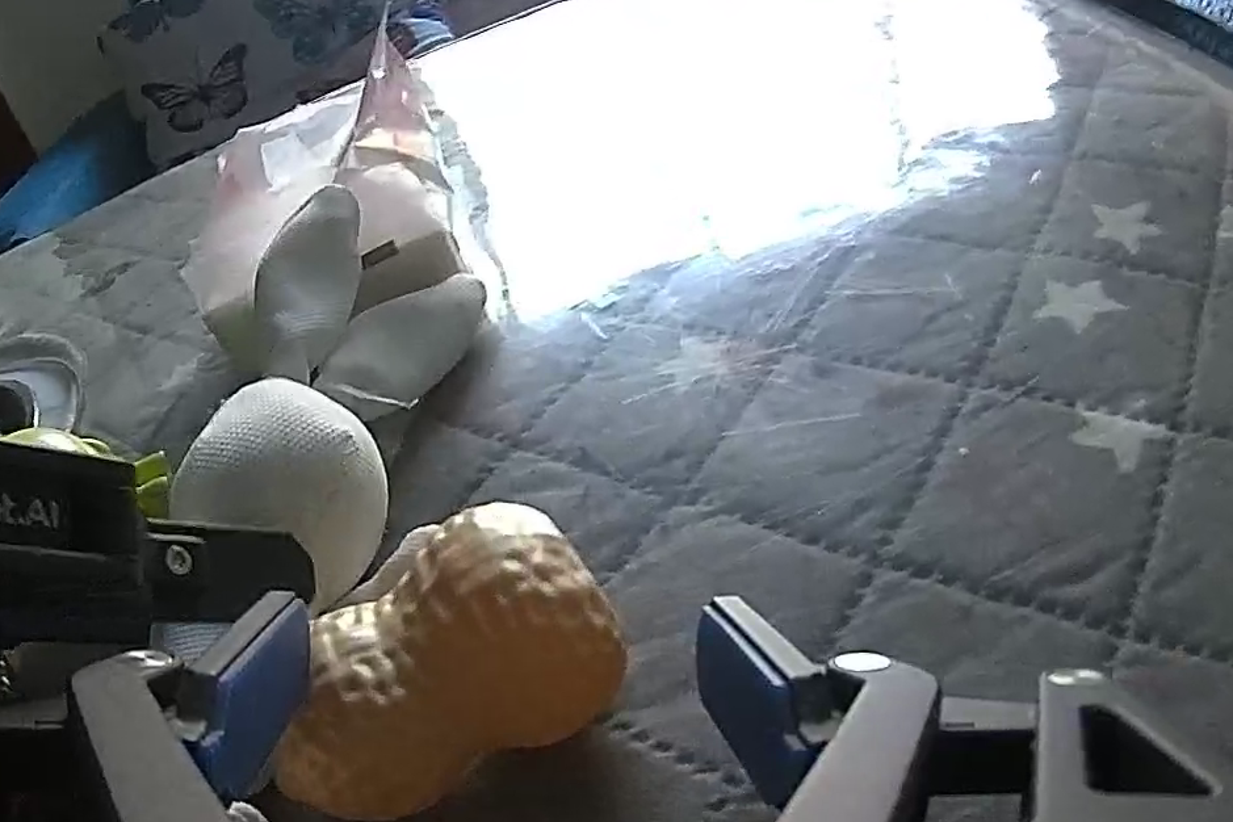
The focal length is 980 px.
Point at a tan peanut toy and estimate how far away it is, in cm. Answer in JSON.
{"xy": [458, 679], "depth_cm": 15.4}
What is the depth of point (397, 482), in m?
0.25
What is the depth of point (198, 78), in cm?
160.1
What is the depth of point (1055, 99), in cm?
28.3
